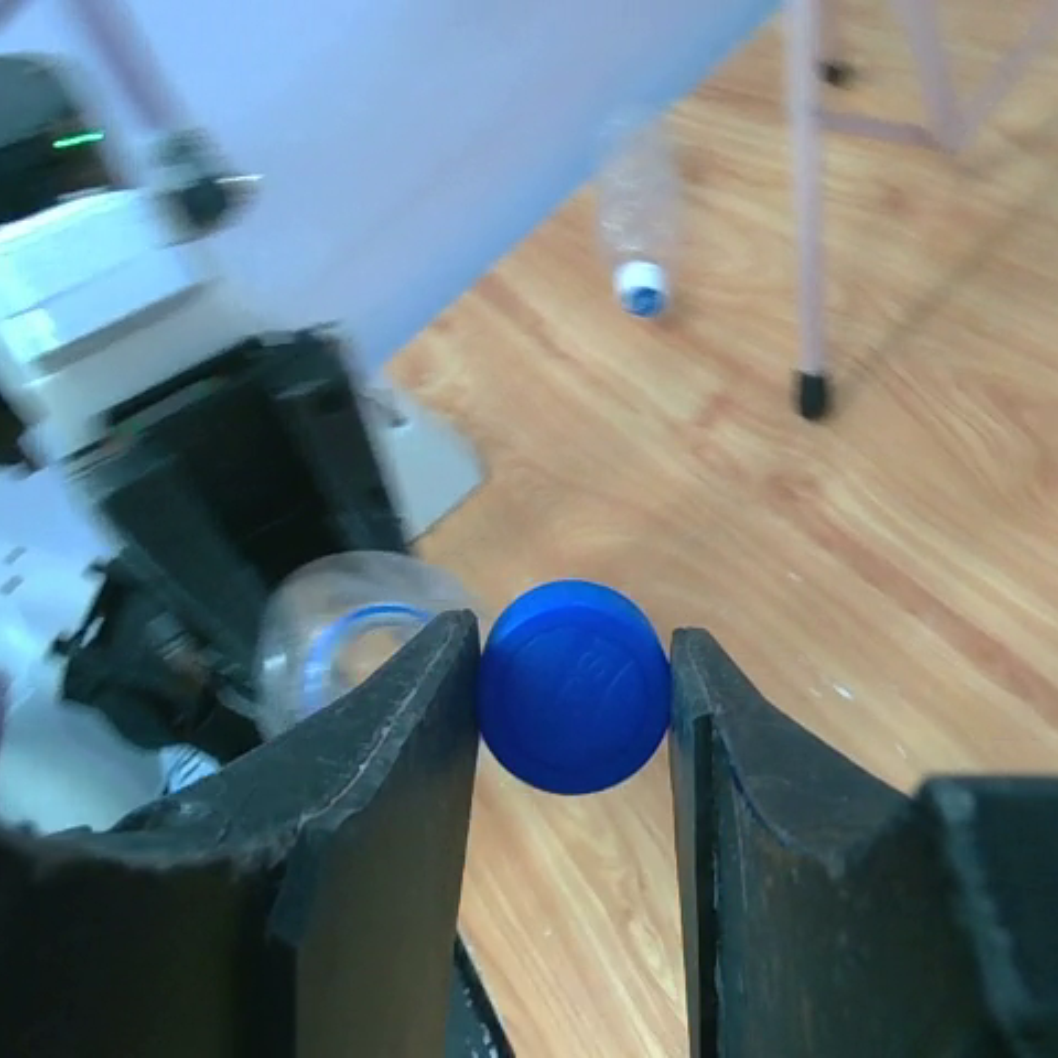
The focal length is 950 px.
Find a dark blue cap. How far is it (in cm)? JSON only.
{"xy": [571, 666], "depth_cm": 13.3}
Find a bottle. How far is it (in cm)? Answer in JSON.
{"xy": [638, 181], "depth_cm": 67.2}
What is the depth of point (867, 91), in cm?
67.8
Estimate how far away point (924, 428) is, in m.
0.48
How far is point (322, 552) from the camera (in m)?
0.29
